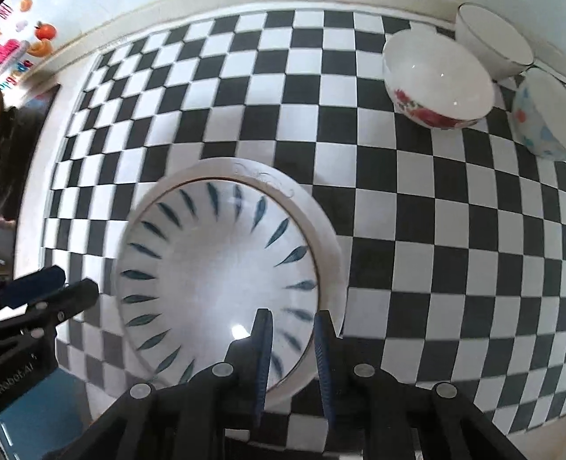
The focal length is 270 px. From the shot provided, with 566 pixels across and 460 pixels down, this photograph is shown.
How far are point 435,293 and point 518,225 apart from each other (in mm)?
123

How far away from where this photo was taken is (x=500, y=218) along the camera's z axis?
0.207 metres

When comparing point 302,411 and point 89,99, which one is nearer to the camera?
point 302,411

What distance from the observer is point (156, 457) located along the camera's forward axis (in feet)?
0.150

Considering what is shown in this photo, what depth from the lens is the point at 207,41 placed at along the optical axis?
11.28 inches

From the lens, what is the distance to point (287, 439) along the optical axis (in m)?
0.212

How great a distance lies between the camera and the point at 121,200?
0.887ft

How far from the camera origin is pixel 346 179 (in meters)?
0.236

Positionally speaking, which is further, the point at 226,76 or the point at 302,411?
the point at 226,76

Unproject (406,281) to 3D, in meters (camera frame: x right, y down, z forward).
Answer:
(0.107, 0.044, 0.216)

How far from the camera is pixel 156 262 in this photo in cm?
24.5

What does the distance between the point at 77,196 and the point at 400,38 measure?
0.429 m

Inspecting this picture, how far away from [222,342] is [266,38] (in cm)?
33.7

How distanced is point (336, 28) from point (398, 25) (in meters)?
0.082

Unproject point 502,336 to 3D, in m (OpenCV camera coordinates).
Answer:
(0.218, 0.103, 0.190)

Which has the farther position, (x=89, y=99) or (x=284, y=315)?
(x=89, y=99)

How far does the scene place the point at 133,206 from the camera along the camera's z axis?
0.873 ft

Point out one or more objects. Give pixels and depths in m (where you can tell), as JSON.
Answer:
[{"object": "dotted bowl", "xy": [551, 114]}, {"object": "plain white bowl", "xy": [494, 39]}, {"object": "leaf bowl", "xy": [215, 276], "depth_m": 0.235}, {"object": "plate", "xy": [329, 253], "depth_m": 0.201}, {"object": "flower bowl", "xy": [437, 79], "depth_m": 0.228}]
